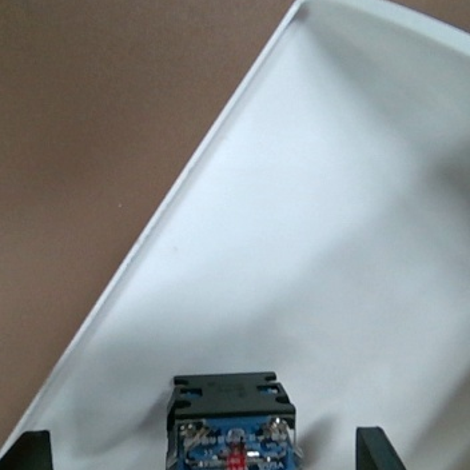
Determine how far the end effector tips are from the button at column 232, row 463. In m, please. 0.024 metres.
